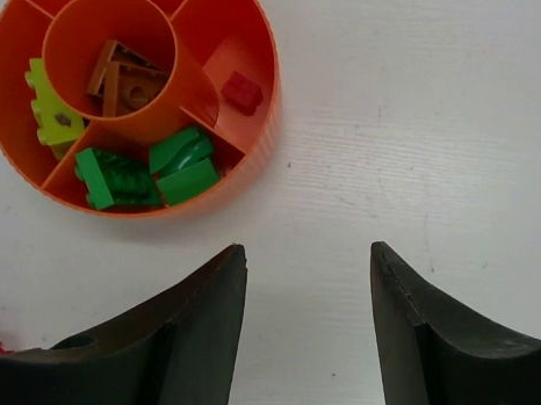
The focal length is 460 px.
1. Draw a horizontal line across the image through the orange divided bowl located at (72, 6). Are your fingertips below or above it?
below
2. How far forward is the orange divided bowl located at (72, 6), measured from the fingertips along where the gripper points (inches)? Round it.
about 5 in
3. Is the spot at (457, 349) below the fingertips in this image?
yes
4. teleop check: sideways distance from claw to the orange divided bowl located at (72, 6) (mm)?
110 mm left
